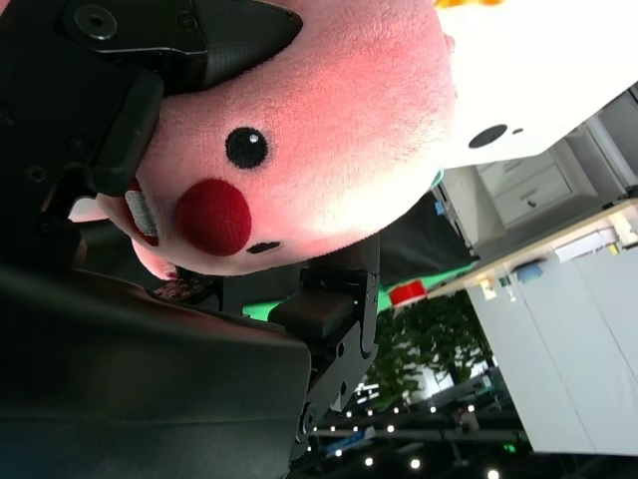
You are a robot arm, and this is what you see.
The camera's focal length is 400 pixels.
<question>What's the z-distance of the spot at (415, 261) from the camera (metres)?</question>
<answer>0.965</answer>
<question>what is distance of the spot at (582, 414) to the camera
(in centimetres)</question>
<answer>210.4</answer>
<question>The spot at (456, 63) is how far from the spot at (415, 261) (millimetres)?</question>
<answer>632</answer>
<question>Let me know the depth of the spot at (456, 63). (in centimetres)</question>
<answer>38.2</answer>
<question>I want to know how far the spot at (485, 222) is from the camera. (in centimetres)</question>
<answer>208.4</answer>
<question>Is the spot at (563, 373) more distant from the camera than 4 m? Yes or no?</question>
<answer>No.</answer>
